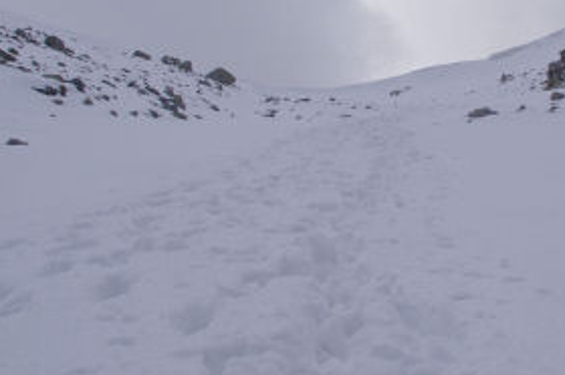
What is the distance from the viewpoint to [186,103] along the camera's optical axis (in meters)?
34.9

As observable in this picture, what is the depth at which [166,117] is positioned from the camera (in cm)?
2537

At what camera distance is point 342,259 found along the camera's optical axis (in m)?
6.71

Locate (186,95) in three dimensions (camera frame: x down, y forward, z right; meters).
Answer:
(-7.01, 38.33, -6.76)

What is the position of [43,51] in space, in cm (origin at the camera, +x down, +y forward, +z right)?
(-866, 3347, -1413)

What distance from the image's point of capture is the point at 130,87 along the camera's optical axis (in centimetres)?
3114

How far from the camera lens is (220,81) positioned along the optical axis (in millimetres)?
56385

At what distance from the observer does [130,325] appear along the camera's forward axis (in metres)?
5.37

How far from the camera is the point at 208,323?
5375mm

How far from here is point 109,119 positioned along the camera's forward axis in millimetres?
20514

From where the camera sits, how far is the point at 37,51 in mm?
32419

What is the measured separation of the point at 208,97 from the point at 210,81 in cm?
952

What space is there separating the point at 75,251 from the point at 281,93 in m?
62.3

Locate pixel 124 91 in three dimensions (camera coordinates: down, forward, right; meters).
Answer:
(-5.48, 29.20, -8.33)
